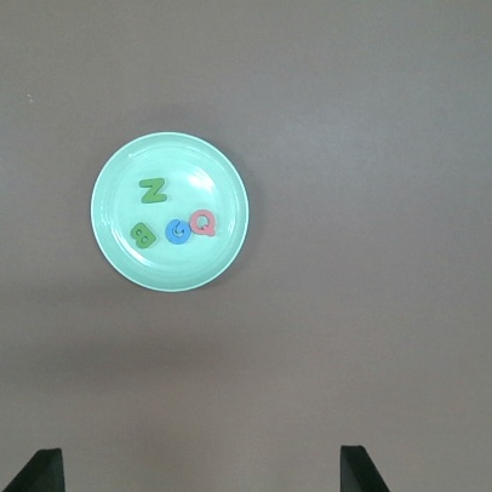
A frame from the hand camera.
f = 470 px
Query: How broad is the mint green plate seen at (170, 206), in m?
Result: About 0.196 m.
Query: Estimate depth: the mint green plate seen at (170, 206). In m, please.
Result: About 0.608 m.
